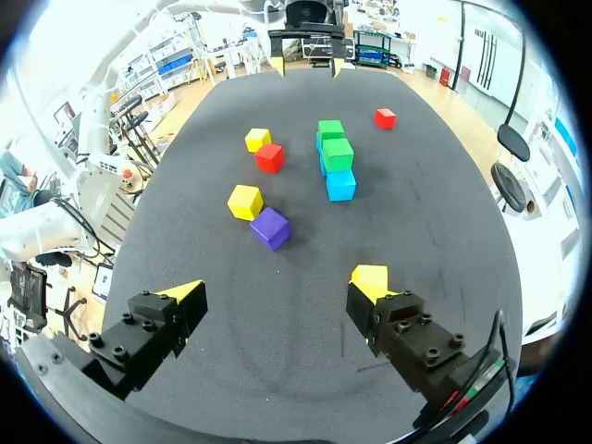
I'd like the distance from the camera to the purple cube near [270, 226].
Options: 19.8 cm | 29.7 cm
19.8 cm

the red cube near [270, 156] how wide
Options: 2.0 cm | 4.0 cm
4.0 cm

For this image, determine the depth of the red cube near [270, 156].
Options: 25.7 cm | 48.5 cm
25.7 cm

